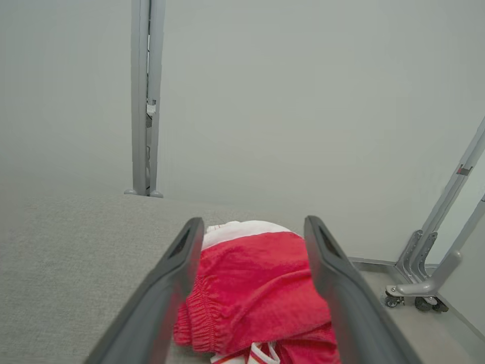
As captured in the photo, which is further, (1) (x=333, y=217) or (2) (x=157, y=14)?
(1) (x=333, y=217)

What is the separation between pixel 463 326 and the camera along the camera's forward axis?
77.2 centimetres

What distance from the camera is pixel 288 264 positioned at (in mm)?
260

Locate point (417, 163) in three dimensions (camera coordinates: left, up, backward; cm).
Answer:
(-56.3, 5.8, -78.3)

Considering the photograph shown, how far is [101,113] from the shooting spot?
24.95 inches

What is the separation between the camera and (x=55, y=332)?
0.21m

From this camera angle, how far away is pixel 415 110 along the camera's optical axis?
71.2 cm

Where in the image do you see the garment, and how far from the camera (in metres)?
(256,293), 0.226 metres

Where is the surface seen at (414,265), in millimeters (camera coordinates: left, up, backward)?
(-663, -324, -931)

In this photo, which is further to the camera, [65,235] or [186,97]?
[186,97]

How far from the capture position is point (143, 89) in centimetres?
62.7

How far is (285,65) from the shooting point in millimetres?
638

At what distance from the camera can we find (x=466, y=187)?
0.82m

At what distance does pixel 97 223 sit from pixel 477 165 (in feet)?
3.59

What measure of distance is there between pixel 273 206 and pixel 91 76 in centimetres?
60.3

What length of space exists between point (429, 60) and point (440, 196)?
1.523 ft

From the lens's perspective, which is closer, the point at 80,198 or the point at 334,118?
the point at 80,198

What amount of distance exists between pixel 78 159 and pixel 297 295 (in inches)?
26.64
